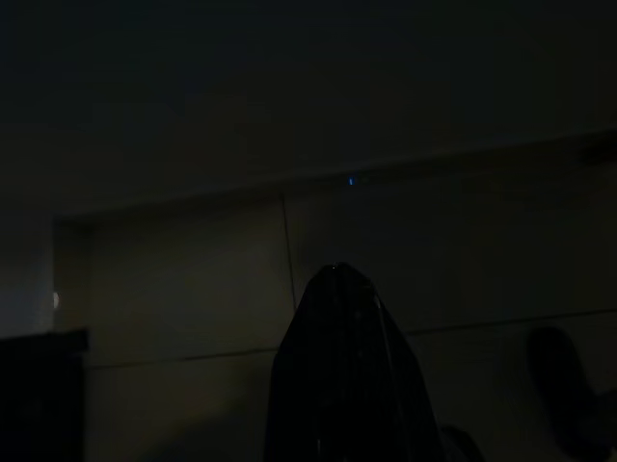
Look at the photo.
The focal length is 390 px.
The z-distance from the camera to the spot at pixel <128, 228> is 783 mm.
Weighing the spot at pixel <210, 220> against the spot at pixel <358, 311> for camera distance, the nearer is the spot at pixel <358, 311>.
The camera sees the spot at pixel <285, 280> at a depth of 688 mm.
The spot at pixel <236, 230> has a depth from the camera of 731 mm.
